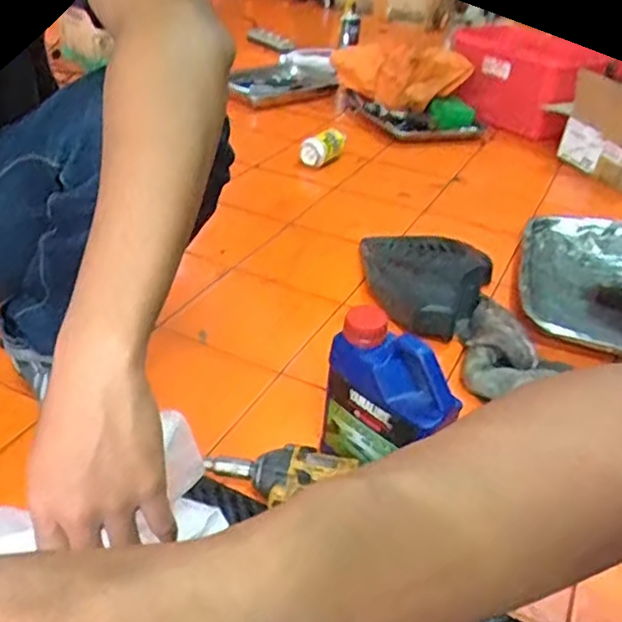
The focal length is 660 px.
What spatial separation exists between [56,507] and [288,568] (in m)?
0.248

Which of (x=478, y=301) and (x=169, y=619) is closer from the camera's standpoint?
(x=169, y=619)

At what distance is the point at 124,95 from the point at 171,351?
54.4 centimetres

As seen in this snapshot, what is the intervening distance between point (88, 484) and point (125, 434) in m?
0.035

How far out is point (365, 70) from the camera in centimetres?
179.4

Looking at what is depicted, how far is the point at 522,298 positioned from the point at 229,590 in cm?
96.8

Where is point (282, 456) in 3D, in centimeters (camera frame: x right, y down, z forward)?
(-2.9, 14.9, 67.6)

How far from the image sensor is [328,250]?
1.155 metres

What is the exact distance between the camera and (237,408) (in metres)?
0.912

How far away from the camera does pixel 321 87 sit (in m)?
1.921

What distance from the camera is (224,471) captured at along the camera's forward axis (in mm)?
688

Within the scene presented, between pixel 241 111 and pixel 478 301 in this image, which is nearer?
pixel 478 301

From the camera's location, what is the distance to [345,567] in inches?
7.47

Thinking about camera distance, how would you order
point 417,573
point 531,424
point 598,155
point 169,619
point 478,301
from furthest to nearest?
point 598,155, point 478,301, point 531,424, point 417,573, point 169,619

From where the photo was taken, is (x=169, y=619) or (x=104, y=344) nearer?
(x=169, y=619)

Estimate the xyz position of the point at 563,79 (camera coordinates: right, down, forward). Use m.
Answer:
(0.599, -0.550, 1.564)

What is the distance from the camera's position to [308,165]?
149.4 centimetres

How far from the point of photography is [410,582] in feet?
0.662

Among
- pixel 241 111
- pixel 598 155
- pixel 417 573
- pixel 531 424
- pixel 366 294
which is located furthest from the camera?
pixel 241 111

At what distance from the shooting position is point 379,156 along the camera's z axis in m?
1.583

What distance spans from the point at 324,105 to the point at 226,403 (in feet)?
3.672

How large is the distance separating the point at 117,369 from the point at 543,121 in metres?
1.699

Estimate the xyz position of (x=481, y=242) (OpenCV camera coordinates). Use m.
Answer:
(0.318, -0.128, 1.227)
